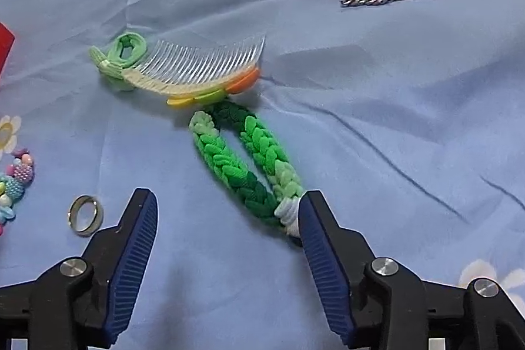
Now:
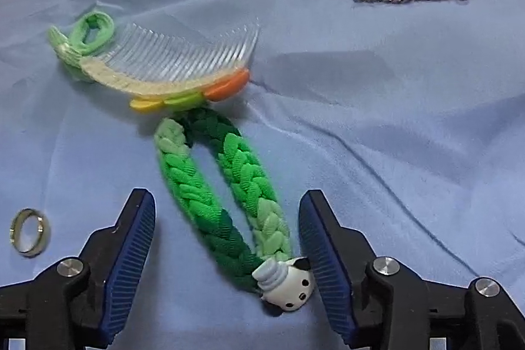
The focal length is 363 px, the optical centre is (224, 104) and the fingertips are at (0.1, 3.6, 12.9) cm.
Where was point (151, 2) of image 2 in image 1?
[176, 22]
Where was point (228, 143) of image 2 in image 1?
[248, 123]
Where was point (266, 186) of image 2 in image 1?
[279, 151]
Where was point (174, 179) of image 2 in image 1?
[209, 152]
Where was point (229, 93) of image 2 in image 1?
[245, 87]
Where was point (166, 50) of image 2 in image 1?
[191, 59]
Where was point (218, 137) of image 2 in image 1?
[239, 120]
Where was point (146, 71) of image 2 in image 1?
[177, 76]
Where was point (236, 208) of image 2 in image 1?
[258, 171]
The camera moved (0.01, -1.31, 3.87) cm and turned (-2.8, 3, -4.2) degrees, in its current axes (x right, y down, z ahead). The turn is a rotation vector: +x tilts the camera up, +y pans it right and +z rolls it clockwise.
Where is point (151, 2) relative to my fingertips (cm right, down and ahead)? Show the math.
Match in image 1: (176, 22)
Lens distortion: small
With the camera's turn undone = (176, 22) rotated by (2.8, -3, 4.2) degrees = (163, -2)
Disparity in x = 163 − 151 = 12 px
Pixels from centre = 163 − 224 = -61 px
Depth = (focal length × move right − pixels from centre × move ahead) / disparity = (363 × 0.01 − (-61) × 3.87) / 12 = (3.63 − (-236.07)) / 12 = 239.7 / 12 = 20.0 cm
Right of the camera ≈ -4.2 cm
Down from the camera ≈ -5.9 cm
Offset = (right, down, depth) − fingertips = (-4.2, -5.9, 20.0) − (0.1, 3.6, 12.9) = (-4.3, -9.5, 7.1) cm
Would closing now pinch that exact spot? no
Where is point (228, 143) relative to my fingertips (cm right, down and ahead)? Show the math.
Match in image 1: (248, 123)
Lens distortion: small
With the camera's turn undone = (248, 123) rotated by (2.8, -3, 4.2) degrees = (228, 106)
Disparity in y = 106 − 143 = -37 px
Pixels from centre = 106 − 104 = 2 px
Depth = (focal length × move down − pixels from centre × move ahead) / disparity = (363 × (-1.31) − 2 × 3.87) / (-37) = (-475.53 − 7.74) / (-37) = -483.27 / (-37) = 13.1 cm
Right of the camera = (x − centre x) × depth / focal length = (228 − 224) × 13.1 / 363 = 0.1 cm
Down from the camera = (y − centre y) × depth / focal length = (143 − 104) × 13.1 / 363 = 1.4 cm
Offset = (right, down, depth) − fingertips = (0.1, 1.4, 13.1) − (0.1, 3.6, 12.9) = (0.0, -2.2, 0.2) cm
Would closing now pinch that exact spot? no
